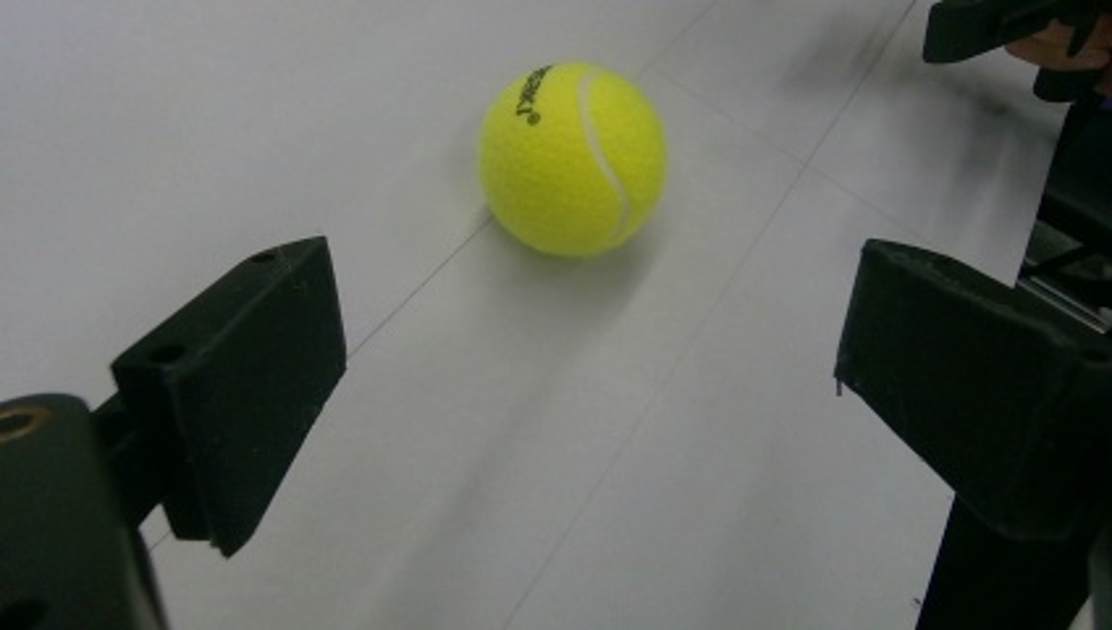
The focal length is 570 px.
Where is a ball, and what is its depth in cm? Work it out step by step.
Pixel: (573, 158)
Edges: (574, 64), (574, 255)
Size in pixels = 255 - 64 = 191 px
Real size: about 6.2 cm
Depth = focal length * real size / size in pixels = 570 * 6.2 / 191 = 18.5 cm
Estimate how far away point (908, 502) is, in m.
0.205
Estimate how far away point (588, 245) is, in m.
0.194
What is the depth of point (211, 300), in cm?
7.2
